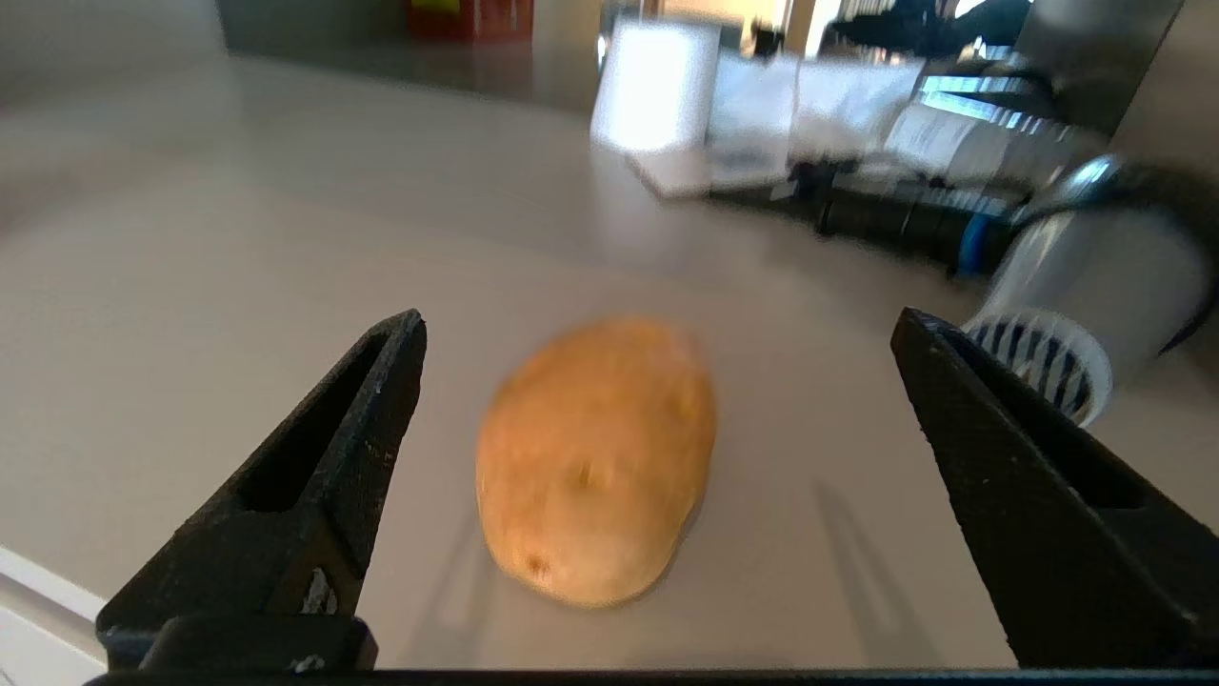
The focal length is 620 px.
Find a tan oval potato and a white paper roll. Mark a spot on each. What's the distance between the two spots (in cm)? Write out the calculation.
Tan oval potato: pixel (598, 425), depth ≈ 15.7 cm
White paper roll: pixel (658, 79), depth ≈ 47.1 cm
Gap across the image ≈ 22.8 cm
Depth gap = 47.1 - 15.7 = 31.4 cm
Distance = sqrt(gap across the image^2 + depth gap^2) = sqrt(22.8^2 + 31.4^2) = 38.8 cm
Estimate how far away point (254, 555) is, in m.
0.07
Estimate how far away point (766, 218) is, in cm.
39.5
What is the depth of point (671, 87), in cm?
47.7
